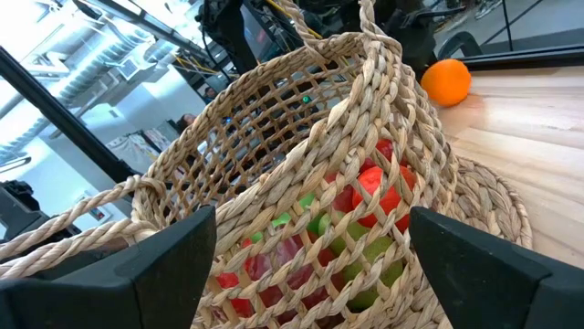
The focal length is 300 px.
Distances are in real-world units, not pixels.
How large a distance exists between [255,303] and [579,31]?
2.860m

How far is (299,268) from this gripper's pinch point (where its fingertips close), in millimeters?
70

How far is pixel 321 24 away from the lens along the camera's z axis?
47.3 centimetres

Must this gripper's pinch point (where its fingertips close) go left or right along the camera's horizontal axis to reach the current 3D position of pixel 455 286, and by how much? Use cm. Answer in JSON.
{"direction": "right", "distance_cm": 3.6}

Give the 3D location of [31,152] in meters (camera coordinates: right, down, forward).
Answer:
(-4.126, -0.217, 4.671)

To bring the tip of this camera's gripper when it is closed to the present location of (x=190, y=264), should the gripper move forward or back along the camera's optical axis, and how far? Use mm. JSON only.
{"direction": "back", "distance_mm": 28}

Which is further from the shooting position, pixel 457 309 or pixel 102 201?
pixel 102 201

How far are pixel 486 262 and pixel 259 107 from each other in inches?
14.67

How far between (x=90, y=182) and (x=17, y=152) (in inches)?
42.75

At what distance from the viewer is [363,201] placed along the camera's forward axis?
0.175 meters

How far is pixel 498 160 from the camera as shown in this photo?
0.325 metres

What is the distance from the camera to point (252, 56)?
26.77 inches

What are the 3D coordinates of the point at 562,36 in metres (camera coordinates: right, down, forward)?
(1.944, -0.918, 2.071)

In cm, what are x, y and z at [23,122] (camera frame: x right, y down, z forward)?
(-413.4, -66.6, 453.8)

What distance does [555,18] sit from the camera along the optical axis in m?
2.370

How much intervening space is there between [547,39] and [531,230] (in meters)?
2.752

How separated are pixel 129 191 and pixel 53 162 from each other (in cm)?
584.6

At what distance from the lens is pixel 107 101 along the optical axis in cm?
493.0

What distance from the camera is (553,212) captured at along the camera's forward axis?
0.241m

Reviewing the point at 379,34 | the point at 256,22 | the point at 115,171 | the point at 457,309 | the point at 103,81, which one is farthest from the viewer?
the point at 103,81

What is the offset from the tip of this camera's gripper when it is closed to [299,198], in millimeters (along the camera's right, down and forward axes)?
(-5, -1, 48)

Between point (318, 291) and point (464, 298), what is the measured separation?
0.377 ft

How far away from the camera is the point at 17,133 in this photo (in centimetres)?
452.7

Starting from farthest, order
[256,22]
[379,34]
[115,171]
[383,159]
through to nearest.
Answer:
[256,22] > [115,171] > [379,34] > [383,159]

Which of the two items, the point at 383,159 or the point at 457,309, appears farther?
the point at 383,159

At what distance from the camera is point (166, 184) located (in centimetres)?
34.7

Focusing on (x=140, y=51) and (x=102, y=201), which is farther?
(x=140, y=51)
